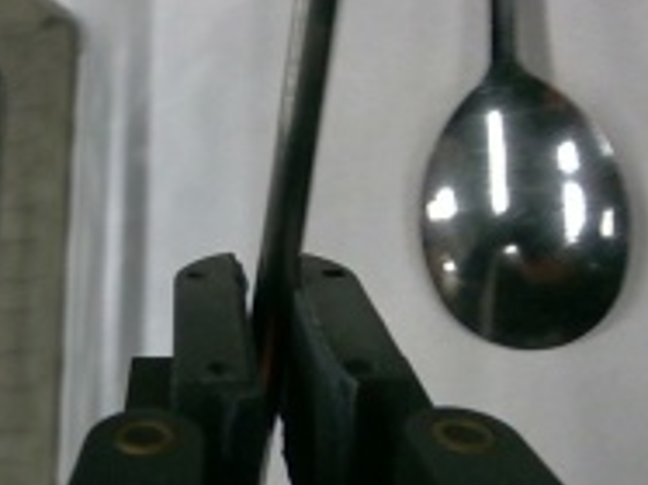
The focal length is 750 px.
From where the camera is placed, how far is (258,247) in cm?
17.9

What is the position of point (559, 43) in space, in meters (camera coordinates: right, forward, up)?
(0.046, 0.162, 0.040)

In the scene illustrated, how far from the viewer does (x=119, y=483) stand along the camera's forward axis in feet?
0.197

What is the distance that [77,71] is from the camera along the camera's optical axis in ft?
0.684

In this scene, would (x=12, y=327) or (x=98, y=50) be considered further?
(x=98, y=50)

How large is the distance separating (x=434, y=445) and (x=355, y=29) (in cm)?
13.1

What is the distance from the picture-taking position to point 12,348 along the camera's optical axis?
0.561 ft

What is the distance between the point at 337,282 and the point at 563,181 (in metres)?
0.065

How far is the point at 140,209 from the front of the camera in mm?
193

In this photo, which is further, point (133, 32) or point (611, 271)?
point (133, 32)

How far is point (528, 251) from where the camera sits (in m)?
0.148

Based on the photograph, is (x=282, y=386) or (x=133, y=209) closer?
(x=282, y=386)

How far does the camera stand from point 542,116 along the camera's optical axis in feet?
0.477

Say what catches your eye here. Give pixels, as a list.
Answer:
- rod (313,74)

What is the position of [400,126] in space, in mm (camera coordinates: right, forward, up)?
(16, 171, 25)

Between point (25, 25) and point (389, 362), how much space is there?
15.5 cm

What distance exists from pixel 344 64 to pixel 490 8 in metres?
0.035

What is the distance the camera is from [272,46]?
188 millimetres
